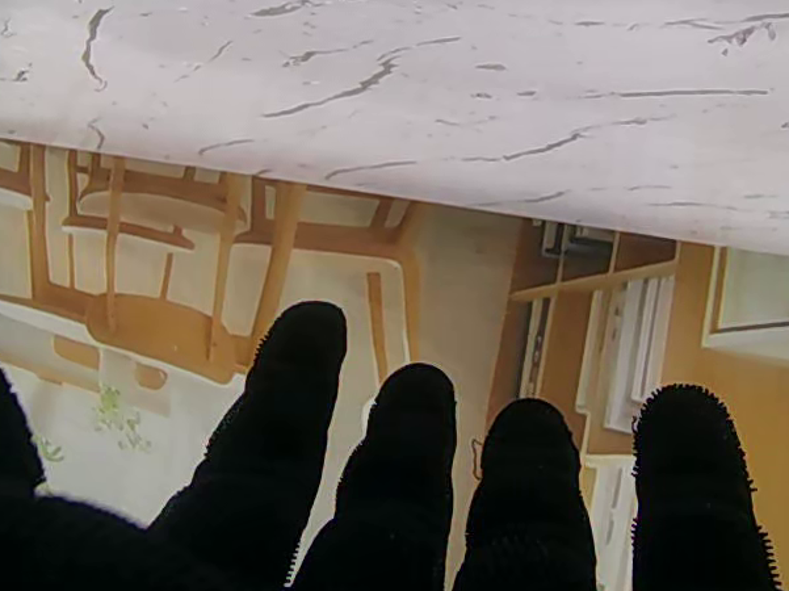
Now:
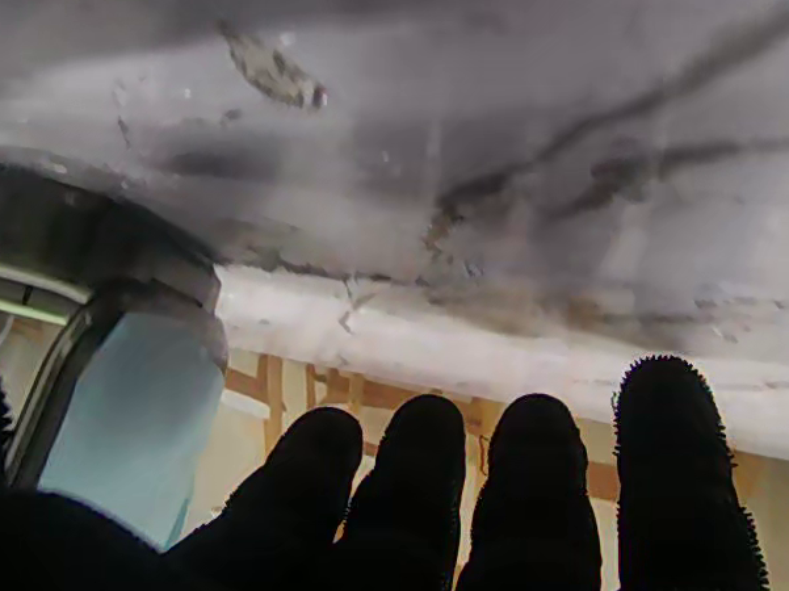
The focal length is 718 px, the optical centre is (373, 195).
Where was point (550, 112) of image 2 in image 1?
out of view
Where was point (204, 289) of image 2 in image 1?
out of view
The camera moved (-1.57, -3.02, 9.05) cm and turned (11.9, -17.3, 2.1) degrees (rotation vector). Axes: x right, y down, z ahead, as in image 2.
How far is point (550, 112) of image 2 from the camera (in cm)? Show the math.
Match in image 1: out of view, so can't triangulate
Depth by eye: about 6.0 cm
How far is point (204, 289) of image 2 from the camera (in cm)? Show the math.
Match in image 1: out of view, so can't triangulate
Depth by eye: about 16.6 cm
